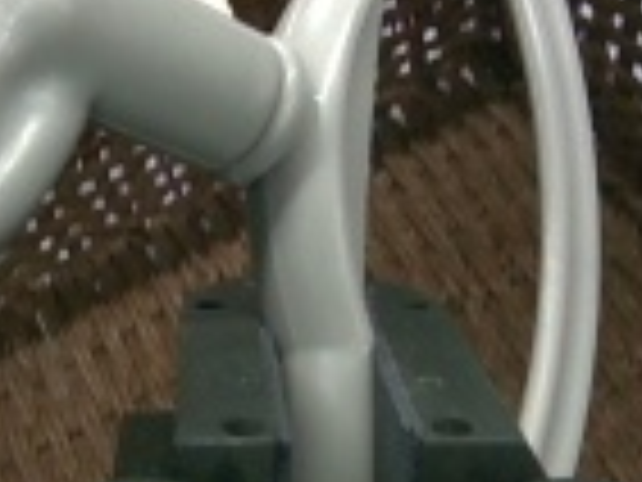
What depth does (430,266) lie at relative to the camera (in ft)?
1.064

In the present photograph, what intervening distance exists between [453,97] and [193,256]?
10.7cm

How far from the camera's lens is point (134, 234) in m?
0.344

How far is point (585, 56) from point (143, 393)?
0.170 m

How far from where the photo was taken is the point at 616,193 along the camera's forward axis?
329 millimetres

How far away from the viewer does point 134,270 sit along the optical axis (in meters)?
0.343

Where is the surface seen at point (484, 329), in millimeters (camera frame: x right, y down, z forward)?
(49, 28, 309)

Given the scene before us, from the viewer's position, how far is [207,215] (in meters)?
0.349

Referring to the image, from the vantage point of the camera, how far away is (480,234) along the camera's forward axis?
32.8cm

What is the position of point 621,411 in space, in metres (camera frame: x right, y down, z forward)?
(0.085, 0.049, 0.289)

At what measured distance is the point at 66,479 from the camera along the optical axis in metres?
0.301

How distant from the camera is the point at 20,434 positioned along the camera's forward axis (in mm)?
313

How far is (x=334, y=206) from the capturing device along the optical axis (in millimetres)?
97

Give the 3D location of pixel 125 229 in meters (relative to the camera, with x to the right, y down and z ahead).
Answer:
(-0.069, -0.004, 0.341)
